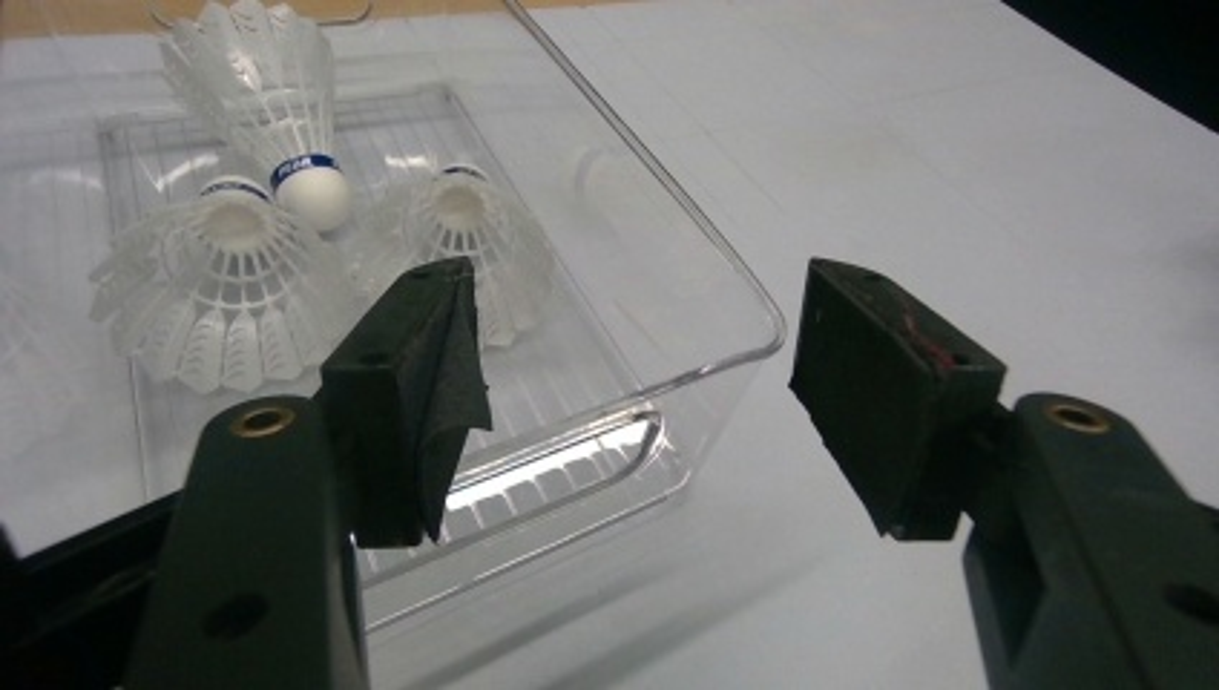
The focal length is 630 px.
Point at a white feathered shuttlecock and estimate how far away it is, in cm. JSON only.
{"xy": [447, 217], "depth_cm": 23.1}
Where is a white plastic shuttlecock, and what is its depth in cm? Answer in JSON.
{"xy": [248, 58], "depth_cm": 22.9}
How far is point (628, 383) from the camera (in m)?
0.229
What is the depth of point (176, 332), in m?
0.198
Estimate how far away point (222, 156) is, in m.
0.268
